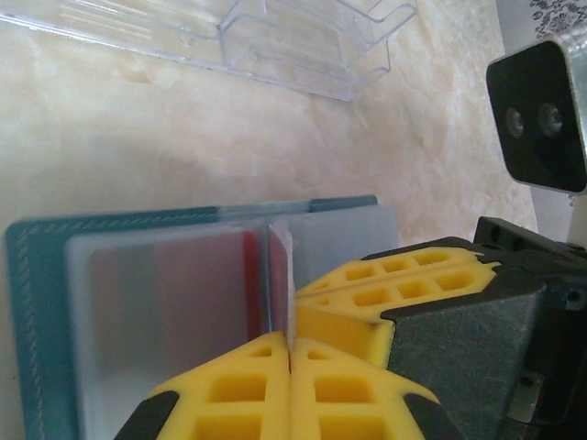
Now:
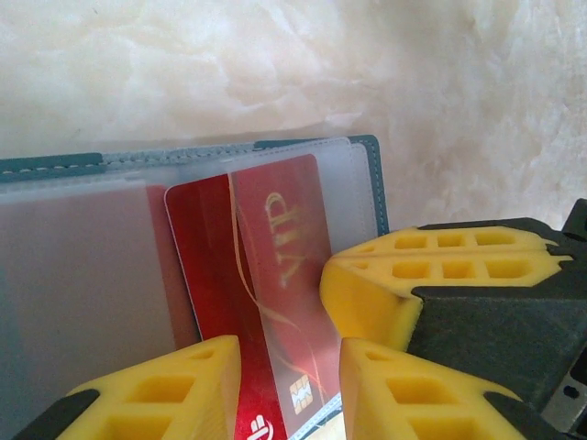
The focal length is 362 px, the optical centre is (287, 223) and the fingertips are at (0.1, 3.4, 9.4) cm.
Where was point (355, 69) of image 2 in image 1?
[358, 169]
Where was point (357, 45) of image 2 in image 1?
[358, 155]
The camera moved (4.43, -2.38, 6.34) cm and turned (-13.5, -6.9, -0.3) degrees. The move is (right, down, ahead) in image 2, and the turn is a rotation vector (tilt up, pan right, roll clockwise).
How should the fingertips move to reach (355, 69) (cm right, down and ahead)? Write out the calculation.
Match in image 1: (358, 169)
Lens distortion: small
With the camera's turn undone = (358, 169) rotated by (13.5, 6.9, 0.3) degrees = (412, 74)
Shift in x = 412 − 355 = 57 px
Pixels from centre = 412 − 287 = 125 px
Depth = (focal length × move right − pixels from centre × move ahead) ÷ shift = (362 × 4.43 − 125 × 6.34) ÷ 57 = (1603.66 − 792.5) ÷ 57 = 811.16 ÷ 57 = 14.2 cm
Right of the camera = (x − centre x) × depth ÷ focal length = (355 − 287) × 14.2 ÷ 362 = 2.7 cm
Down from the camera = (y − centre y) × depth ÷ focal length = (69 − 223) × 14.2 ÷ 362 = -6.0 cm
Offset = (right, down, depth) − fingertips = (2.7, -6.0, 14.2) − (0.1, 3.4, 9.4) = (2.6, -9.4, 4.8) cm
Between the fingers? no
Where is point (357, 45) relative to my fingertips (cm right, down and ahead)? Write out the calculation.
Match in image 1: (358, 155)
Lens distortion: small
With the camera's turn undone = (358, 155) rotated by (13.5, 6.9, 0.3) degrees = (413, 57)
Shift in x = 413 − 357 = 56 px
Pixels from centre = 413 − 287 = 126 px
Depth = (focal length × move right − pixels from centre × move ahead) ÷ shift = (362 × 4.43 − 126 × 6.34) ÷ 56 = (1603.66 − 798.84) ÷ 56 = 804.82 ÷ 56 = 14.4 cm
Right of the camera = (x − centre x) × depth ÷ focal length = (357 − 287) × 14.4 ÷ 362 = 2.8 cm
Down from the camera = (y − centre y) × depth ÷ focal length = (45 − 223) × 14.4 ÷ 362 = -7.1 cm
Offset = (right, down, depth) − fingertips = (2.8, -7.1, 14.4) − (0.1, 3.4, 9.4) = (2.7, -10.5, 5.0) cm
Between the fingers? no
